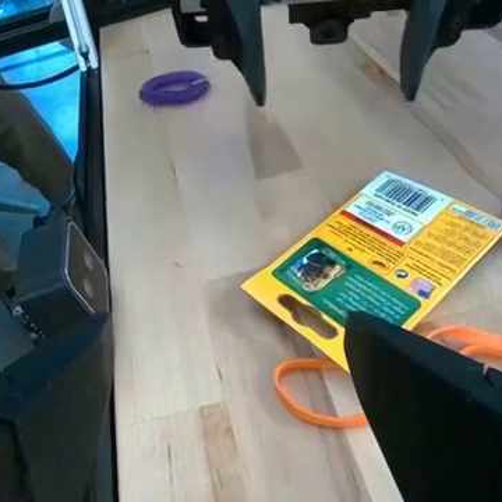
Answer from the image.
How much farther forward along the approach axis is the box at (384, 258) than the fingertips? Give it in mm. Tell me briefly.

Estimated 110mm.

How much do the fingers need to go left or right to get in line with the box at (384, 258)? Give it in mm. Tell me briefly.

82mm right to line up with the box at (384, 258).

